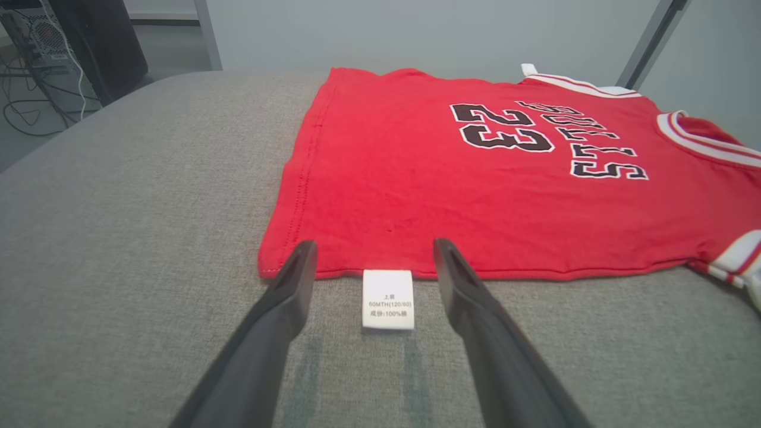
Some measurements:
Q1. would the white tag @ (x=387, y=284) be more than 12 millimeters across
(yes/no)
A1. yes

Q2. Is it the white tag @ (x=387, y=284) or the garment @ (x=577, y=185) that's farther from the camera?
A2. the garment

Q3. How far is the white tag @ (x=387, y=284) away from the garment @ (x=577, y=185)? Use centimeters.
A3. 16.9 centimeters

